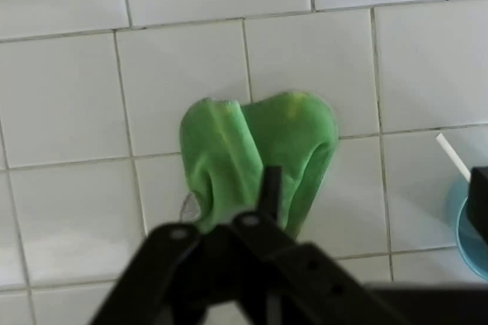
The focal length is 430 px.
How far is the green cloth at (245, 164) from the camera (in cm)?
37.7
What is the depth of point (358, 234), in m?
0.400
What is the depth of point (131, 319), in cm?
8.4
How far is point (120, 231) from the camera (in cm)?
39.6
